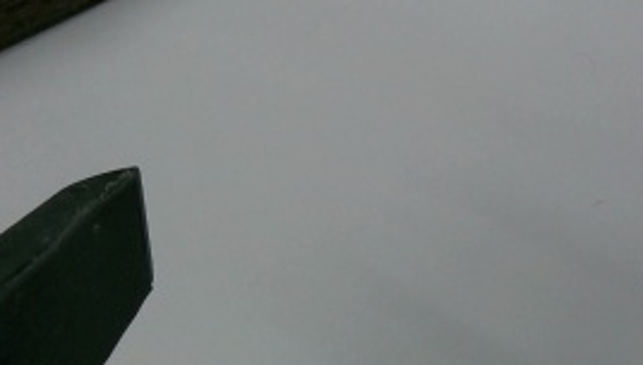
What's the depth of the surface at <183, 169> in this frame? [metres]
0.294

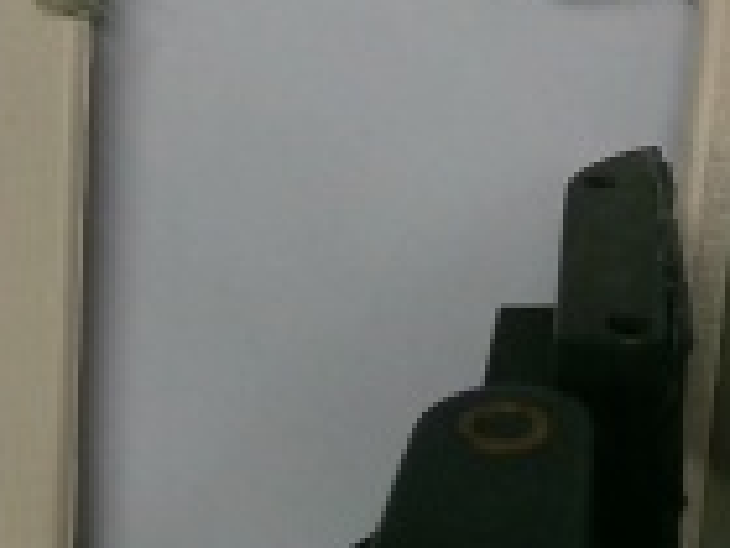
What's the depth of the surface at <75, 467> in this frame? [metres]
0.108

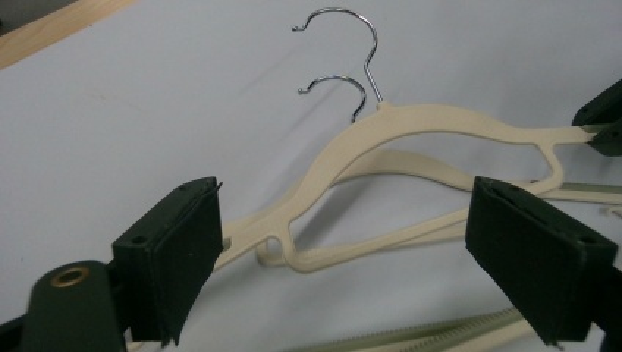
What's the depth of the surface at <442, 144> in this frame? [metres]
0.228

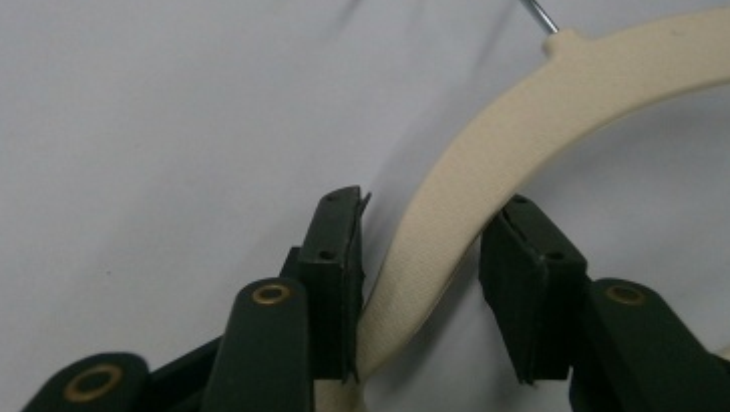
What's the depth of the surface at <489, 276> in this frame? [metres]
0.090

